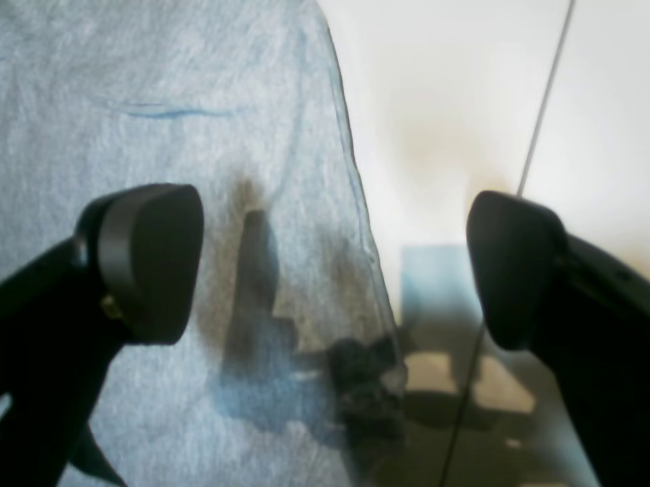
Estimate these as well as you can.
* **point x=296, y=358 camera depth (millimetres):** 154
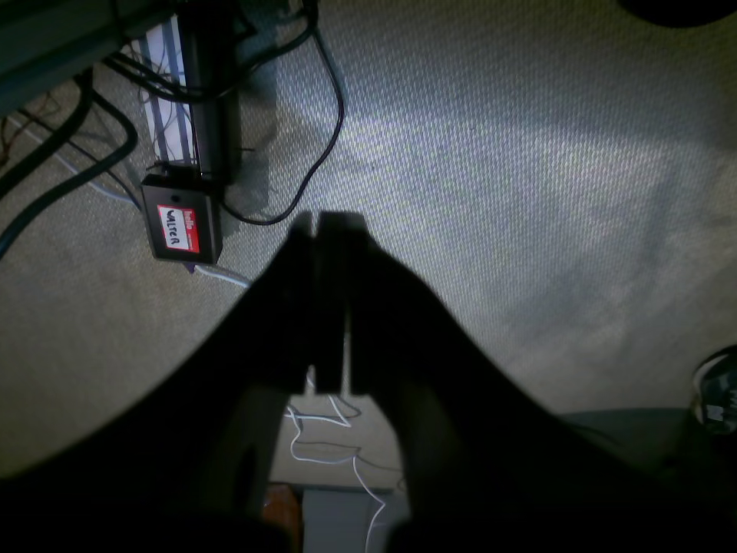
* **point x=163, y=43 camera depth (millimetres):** 445
